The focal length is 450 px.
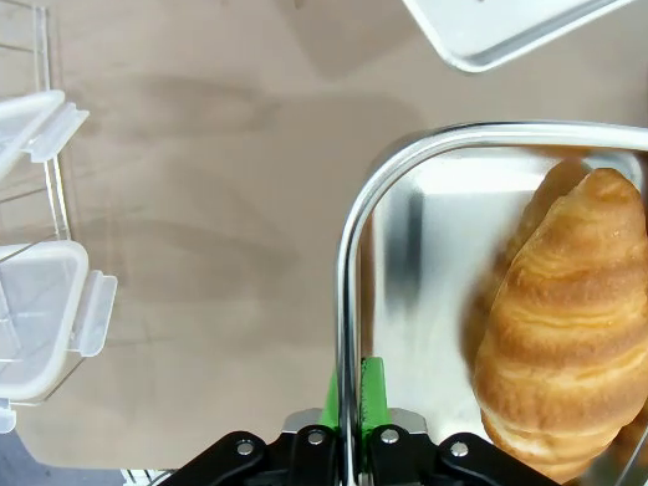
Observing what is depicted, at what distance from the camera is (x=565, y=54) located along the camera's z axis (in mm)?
323

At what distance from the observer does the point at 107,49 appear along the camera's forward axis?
30.2 centimetres

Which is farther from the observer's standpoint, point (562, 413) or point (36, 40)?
point (36, 40)

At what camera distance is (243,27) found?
307 mm

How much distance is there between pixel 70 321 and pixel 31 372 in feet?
0.137

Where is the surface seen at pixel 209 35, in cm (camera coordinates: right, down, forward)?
(-8.6, -15.6, 30.7)

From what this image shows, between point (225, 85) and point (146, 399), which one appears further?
point (146, 399)

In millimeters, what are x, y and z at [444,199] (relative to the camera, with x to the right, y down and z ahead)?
(46, -17, 166)

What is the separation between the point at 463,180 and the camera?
0.164 m

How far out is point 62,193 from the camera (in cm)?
33.0

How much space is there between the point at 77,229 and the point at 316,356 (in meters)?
0.232

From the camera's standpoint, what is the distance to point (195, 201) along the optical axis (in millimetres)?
341

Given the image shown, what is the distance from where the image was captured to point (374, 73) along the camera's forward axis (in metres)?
0.322

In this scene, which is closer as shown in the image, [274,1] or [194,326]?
[274,1]

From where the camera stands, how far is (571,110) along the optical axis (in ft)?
1.104

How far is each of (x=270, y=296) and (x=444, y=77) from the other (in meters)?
0.223

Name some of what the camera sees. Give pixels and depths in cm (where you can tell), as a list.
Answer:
- small rectangular shiny steel pan (345, 246)
- golden-brown ridged croissant-like roll (573, 316): 14.5 cm
- brown table (219, 209): 34.3 cm

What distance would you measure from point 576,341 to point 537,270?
30 millimetres
